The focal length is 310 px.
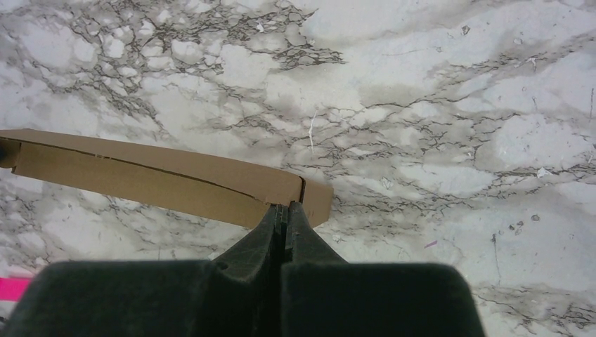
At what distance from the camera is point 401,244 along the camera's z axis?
272 mm

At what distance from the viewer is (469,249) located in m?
0.259

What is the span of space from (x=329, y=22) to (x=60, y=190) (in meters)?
0.362

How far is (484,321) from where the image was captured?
0.257 meters

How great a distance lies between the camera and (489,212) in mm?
255

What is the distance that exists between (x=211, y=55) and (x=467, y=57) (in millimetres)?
240

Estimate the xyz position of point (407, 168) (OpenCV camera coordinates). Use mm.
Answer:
(95, -2, 269)

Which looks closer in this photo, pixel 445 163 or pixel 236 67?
pixel 445 163

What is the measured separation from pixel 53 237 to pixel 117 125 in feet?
0.544

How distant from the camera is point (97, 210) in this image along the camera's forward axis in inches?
13.78

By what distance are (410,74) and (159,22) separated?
0.265m

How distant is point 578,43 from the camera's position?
0.237m

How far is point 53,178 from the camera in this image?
0.205 meters

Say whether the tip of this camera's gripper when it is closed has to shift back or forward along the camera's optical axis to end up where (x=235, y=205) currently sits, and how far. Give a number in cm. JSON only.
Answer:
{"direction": "forward", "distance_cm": 2.1}

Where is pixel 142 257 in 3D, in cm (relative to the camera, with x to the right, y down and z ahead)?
(-17.5, 9.7, 33.7)

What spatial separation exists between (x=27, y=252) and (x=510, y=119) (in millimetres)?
550

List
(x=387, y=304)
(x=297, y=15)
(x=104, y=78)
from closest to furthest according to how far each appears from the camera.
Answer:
(x=387, y=304) < (x=297, y=15) < (x=104, y=78)

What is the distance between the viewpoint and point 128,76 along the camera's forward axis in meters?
0.335

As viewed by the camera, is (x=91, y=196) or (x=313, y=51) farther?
(x=91, y=196)

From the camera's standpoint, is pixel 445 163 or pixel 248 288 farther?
pixel 445 163

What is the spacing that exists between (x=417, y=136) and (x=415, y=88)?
0.137ft

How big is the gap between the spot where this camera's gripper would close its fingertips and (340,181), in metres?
0.141

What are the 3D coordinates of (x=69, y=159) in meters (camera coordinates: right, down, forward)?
(-0.150, -0.007, 0.197)

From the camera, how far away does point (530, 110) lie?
24.5cm

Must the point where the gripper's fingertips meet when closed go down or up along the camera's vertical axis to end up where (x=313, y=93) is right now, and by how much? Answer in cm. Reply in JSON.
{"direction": "up", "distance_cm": 9.2}

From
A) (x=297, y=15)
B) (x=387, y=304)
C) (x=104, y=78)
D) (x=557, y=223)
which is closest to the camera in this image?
(x=387, y=304)

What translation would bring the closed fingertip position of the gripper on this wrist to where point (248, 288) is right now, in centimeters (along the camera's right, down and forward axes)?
(-0.2, -0.2, -10.6)
